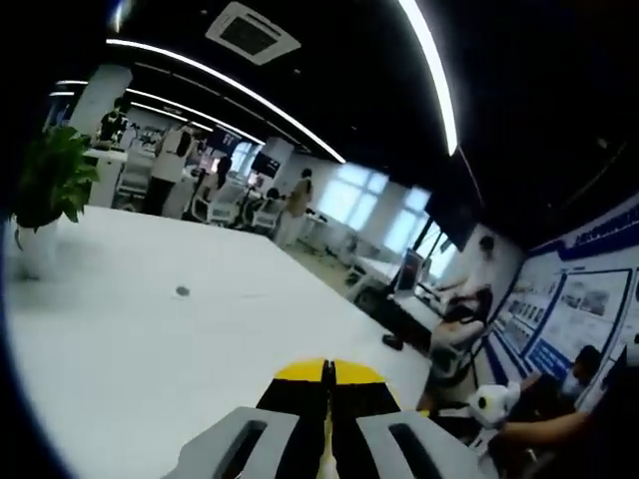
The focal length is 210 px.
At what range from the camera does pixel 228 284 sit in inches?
23.37

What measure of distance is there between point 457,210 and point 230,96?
5269mm

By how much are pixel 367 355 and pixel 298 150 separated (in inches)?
270.60

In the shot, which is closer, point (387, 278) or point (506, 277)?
point (387, 278)

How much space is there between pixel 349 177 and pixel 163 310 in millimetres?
5518

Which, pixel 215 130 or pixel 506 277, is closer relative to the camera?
pixel 215 130

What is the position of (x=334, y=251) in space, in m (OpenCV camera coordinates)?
(0.092, -0.217, 4.957)

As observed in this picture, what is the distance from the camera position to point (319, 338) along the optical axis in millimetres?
581

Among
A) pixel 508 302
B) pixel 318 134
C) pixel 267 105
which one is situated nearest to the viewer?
pixel 508 302

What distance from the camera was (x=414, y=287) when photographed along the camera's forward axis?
113.6cm

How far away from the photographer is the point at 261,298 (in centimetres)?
62.4

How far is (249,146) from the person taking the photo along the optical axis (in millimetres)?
5268

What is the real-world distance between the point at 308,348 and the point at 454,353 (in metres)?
1.404

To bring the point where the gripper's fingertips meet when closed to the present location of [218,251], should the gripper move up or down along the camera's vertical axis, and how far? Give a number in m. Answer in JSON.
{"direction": "up", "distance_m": 0.087}

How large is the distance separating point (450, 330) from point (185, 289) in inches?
70.42

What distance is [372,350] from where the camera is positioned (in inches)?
25.31

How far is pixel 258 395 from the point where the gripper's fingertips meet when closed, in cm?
29.3

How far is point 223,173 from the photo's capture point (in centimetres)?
231.0

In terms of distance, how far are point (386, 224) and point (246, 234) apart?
4089mm

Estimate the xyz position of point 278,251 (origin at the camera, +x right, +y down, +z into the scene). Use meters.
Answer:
(-0.289, -0.051, 1.133)

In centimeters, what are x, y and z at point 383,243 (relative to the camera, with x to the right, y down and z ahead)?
(120.9, -39.6, 474.7)

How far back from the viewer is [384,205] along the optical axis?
480.5 cm

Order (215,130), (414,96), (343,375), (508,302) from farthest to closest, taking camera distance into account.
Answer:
1. (508,302)
2. (215,130)
3. (414,96)
4. (343,375)

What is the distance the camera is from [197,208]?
7.315 ft

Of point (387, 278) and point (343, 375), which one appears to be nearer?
point (343, 375)

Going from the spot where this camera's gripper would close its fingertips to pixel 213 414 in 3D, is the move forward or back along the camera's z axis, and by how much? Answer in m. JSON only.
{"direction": "forward", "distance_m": 0.099}

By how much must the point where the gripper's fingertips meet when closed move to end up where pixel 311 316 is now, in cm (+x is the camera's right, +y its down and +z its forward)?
(-6.3, 13.0, 54.9)
